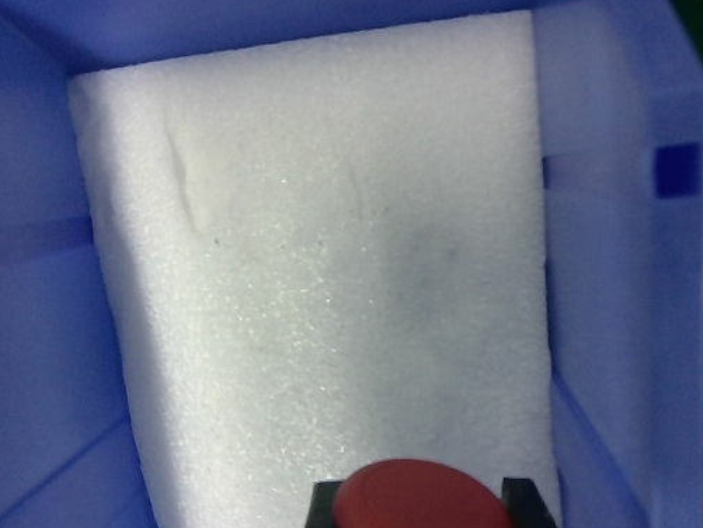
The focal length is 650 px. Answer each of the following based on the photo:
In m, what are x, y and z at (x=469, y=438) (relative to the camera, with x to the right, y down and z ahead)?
(0.045, 0.067, 0.244)

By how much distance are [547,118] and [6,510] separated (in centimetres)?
20.6

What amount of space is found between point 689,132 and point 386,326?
0.456 ft

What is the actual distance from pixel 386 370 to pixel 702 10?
0.501ft

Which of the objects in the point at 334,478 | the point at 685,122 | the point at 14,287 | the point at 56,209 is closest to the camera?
the point at 685,122

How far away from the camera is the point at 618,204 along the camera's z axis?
0.143 meters

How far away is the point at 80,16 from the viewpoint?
0.218m

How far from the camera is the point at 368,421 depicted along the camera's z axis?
24.8cm

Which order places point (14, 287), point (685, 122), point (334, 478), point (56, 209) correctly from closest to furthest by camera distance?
point (685, 122) < point (14, 287) < point (56, 209) < point (334, 478)

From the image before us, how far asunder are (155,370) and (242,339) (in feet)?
0.122

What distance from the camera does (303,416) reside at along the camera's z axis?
25.0 centimetres

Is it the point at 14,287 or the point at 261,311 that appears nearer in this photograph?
the point at 14,287

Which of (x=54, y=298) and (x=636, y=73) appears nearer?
(x=636, y=73)

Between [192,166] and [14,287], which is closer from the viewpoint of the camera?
[14,287]

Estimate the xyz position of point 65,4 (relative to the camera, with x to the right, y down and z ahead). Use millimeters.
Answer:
(-91, -82, 212)

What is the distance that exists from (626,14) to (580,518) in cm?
15.6

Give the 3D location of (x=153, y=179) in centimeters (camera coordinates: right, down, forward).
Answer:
(-7.3, -3.1, 24.6)

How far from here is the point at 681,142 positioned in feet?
0.399

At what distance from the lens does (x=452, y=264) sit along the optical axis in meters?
0.235

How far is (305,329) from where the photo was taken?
9.66 inches

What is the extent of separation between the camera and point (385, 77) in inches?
9.08

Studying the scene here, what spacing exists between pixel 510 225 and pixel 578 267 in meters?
0.048

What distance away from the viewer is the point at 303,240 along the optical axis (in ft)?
0.791
